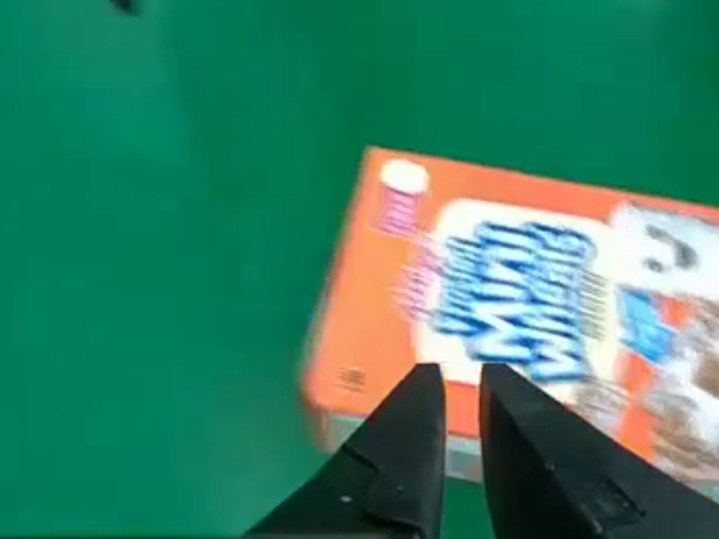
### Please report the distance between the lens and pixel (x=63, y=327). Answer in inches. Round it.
8 inches

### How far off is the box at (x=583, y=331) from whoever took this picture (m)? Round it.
0.15 metres

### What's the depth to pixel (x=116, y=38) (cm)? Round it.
26 centimetres

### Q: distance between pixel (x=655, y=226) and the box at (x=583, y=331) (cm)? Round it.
4 centimetres

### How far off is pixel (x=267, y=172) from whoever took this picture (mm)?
230 millimetres

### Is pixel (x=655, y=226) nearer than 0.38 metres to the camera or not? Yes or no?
Yes

